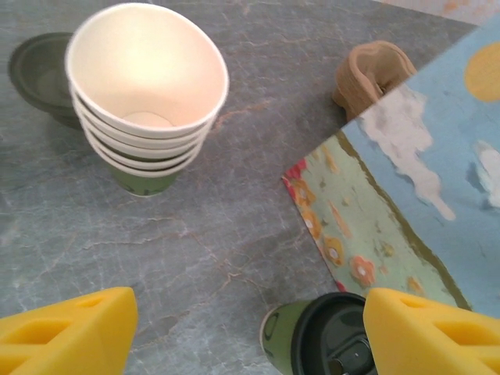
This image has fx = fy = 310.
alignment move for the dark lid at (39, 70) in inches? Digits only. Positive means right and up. [-7.7, +1.9]
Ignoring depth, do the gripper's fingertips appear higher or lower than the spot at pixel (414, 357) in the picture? higher
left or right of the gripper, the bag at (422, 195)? right
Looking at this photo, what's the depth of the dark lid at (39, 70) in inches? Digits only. 11.0
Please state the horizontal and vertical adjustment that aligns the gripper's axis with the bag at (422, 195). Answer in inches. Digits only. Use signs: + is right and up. [+5.1, -1.3]
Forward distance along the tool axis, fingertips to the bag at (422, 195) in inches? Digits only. 5.4
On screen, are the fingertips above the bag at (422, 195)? no
